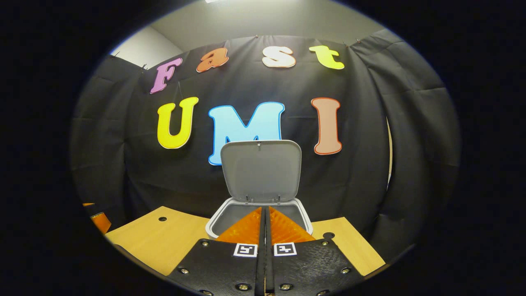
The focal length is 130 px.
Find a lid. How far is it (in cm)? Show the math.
Position in the image: (260, 163)
Edges: (223, 172), (300, 170)
Span in the image = √((300 − 223)² + (172 − 170)²) = 77 px
Actual span ≈ 19.8 cm
Distance = focal length × actual span / span in the image = 130 × 19.8 / 77 = 33.4 cm
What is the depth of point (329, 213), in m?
0.564
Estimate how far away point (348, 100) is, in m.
0.527
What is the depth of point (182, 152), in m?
0.569
